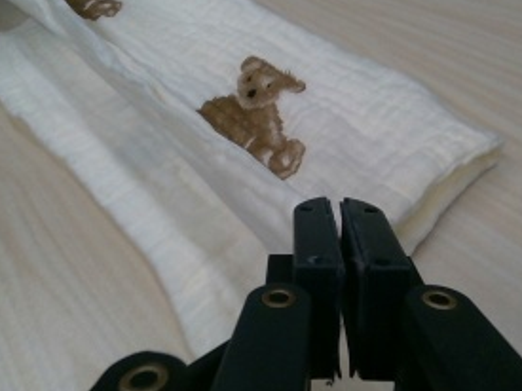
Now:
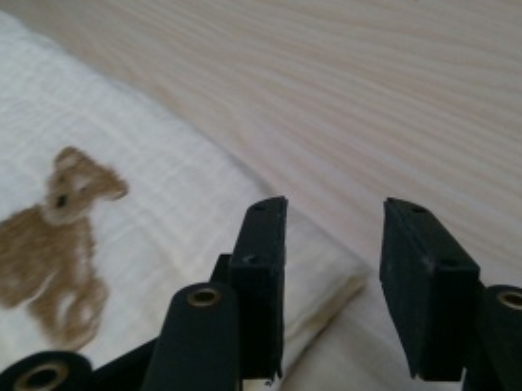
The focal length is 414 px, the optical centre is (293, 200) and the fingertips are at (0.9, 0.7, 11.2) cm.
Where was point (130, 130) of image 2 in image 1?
[302, 46]
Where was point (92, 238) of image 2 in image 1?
[279, 118]
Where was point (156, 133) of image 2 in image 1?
[326, 48]
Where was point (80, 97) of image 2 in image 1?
[258, 23]
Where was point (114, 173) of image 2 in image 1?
[293, 75]
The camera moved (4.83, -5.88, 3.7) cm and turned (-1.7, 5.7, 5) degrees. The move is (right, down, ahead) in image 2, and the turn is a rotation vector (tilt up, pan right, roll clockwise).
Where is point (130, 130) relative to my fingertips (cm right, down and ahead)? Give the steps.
Match in image 1: (302, 46)
Lens distortion: small
Without the rotation = (302, 46) rotated by (1.7, -5.7, -5) degrees = (246, 33)
Shift in x = 246 − 130 = 116 px
Pixels from centre = 246 − 293 = -47 px
Depth = (focal length × move right − pixels from centre × move ahead) / shift = (414 × 4.83 − (-47) × 3.7) / 116 = (1999.62 − (-173.9)) / 116 = 2173.52 / 116 = 18.7 cm
Right of the camera = (x − centre x) × depth / focal length = (130 − 293) × 18.7 / 414 = -7.4 cm
Down from the camera = (y − centre y) × depth / focal length = (130 − 200) × 18.7 / 414 = -3.2 cm
From the fingertips = (right, down, depth) − fingertips = (-7.4, -3.2, 18.7) − (0.9, 0.7, 11.2) = (-8.3, -3.9, 7.5) cm
If I closed now, would that point be between the fingertips? no
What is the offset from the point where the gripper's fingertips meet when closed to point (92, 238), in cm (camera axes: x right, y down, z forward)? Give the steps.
Match in image 1: (279, 118)
Lens distortion: small
Without the rotation = (279, 118) rotated by (1.7, -5.7, -5) degrees = (230, 108)
Shift in x = 230 − 92 = 138 px
Pixels from centre = 230 − 293 = -63 px
Depth = (focal length × move right − pixels from centre × move ahead) / shift = (414 × 4.83 − (-63) × 3.7) / 138 = (1999.62 − (-233.1)) / 138 = 2232.72 / 138 = 16.2 cm
Right of the camera = (x − centre x) × depth / focal length = (92 − 293) × 16.2 / 414 = -7.9 cm
Down from the camera = (y − centre y) × depth / focal length = (238 − 200) × 16.2 / 414 = 1.5 cm
From the fingertips = (right, down, depth) − fingertips = (-7.9, 1.5, 16.2) − (0.9, 0.7, 11.2) = (-8.8, 0.8, 5.0) cm
If I closed now, would that point be between the fingertips? no
